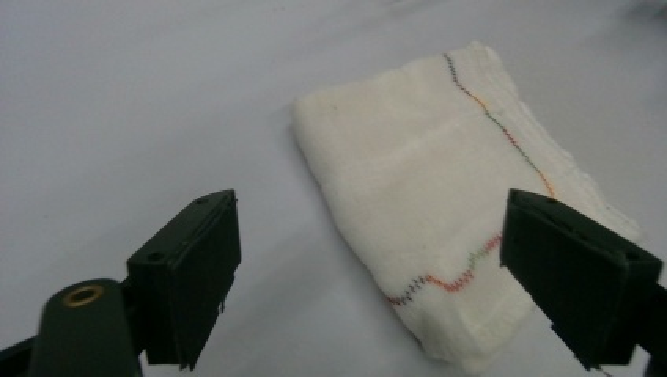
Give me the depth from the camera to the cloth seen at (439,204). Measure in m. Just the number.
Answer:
0.159
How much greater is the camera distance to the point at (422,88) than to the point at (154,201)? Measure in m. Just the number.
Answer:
0.036
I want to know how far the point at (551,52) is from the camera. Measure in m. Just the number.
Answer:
0.258
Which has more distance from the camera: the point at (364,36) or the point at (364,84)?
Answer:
point at (364,36)
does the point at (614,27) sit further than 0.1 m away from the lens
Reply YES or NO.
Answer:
YES
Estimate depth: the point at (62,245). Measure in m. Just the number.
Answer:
0.139
